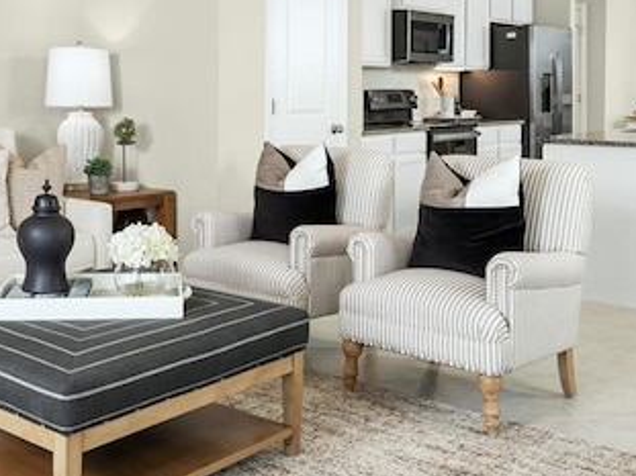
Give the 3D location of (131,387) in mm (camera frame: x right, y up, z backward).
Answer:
(-465, -373, -2371)

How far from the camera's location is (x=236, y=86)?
501cm

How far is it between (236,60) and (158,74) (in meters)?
0.46

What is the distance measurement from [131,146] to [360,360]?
2013mm

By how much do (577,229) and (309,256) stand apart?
101 centimetres

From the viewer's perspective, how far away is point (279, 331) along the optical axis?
2.86 meters

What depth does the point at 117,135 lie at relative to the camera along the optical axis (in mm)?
5077

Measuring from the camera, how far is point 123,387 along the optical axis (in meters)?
2.35

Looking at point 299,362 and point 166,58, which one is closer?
point 299,362

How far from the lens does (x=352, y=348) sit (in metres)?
3.61

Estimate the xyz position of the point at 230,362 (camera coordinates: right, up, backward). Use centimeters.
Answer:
(-25, -35, -268)

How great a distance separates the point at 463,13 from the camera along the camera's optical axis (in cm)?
768

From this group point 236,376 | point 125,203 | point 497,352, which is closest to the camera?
point 236,376

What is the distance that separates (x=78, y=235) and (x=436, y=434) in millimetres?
1951

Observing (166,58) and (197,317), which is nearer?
(197,317)

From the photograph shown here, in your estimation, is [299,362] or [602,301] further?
[602,301]

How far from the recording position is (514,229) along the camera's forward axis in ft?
11.5

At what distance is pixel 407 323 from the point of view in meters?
3.38

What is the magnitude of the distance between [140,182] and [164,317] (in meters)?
2.69

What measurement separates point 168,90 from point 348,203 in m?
1.44

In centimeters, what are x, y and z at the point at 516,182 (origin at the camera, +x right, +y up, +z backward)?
(71, 20, -352)

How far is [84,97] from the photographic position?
4.86m

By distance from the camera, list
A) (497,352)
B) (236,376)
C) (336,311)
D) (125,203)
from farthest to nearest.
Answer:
(125,203) → (336,311) → (497,352) → (236,376)
